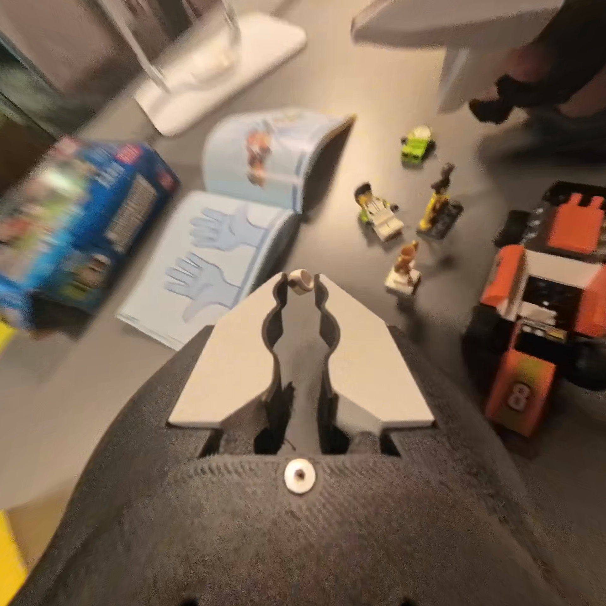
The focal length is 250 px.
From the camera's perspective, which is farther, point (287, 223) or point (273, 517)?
point (287, 223)

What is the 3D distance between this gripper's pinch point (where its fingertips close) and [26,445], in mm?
240

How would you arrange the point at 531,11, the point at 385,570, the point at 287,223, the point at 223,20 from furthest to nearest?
the point at 223,20
the point at 287,223
the point at 531,11
the point at 385,570

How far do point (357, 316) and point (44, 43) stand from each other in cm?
421.4

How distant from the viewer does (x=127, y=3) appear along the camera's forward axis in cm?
304.0

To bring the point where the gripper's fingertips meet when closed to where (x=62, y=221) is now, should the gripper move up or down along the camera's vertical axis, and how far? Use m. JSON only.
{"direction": "up", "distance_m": 0.053}

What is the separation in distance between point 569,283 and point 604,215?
0.036 metres

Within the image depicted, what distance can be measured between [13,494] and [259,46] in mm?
523

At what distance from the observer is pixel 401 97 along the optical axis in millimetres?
234

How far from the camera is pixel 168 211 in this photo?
257 millimetres

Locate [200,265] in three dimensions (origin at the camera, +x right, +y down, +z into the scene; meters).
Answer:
(-0.079, -0.029, 0.196)

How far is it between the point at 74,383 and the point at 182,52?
523 millimetres

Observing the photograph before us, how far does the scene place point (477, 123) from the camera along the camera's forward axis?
19.9 cm

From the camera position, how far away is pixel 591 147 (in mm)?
161

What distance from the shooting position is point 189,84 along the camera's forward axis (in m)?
0.346

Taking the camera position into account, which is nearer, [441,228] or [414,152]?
[441,228]

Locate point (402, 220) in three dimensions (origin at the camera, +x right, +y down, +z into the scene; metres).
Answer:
(0.071, -0.059, 0.181)

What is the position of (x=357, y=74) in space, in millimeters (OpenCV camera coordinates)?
(57, -238, 266)

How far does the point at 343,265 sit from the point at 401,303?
0.156 feet

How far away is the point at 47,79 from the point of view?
2517mm

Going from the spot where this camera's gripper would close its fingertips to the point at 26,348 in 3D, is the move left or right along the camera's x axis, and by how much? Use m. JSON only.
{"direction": "left", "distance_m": 0.251}

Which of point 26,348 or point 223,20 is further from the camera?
point 223,20

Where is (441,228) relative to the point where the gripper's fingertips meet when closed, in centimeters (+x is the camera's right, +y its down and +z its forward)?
(8.9, -3.3, 1.3)

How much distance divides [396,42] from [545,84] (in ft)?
0.240

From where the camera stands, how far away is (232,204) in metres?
0.209

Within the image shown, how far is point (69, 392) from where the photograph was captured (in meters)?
0.198

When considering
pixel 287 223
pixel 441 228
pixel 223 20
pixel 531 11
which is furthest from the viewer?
pixel 223 20
